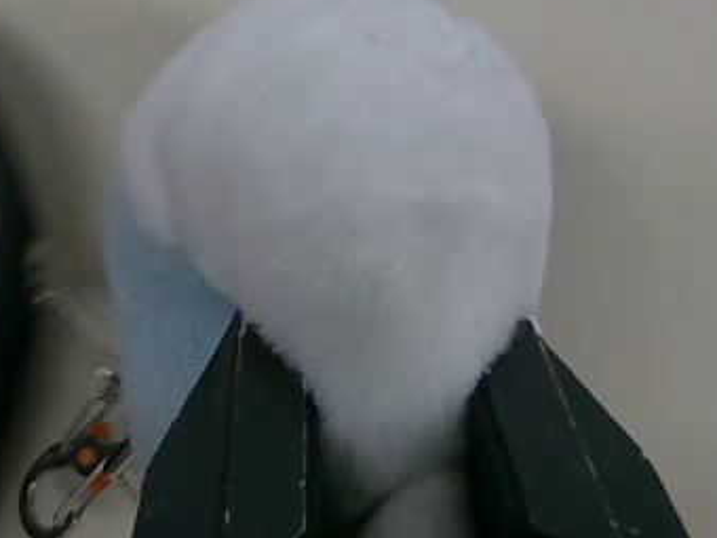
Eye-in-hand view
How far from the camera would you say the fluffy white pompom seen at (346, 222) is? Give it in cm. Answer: 6.9 centimetres
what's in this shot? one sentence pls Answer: A dark two-fingered gripper is around a fluffy white and light blue plush-looking item, with a small metal clip lying off to the left on a pale surface.
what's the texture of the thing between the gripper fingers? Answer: soft and fuzzy
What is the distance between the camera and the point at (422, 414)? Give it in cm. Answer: 7.0 centimetres
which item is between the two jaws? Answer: the white fluffy item
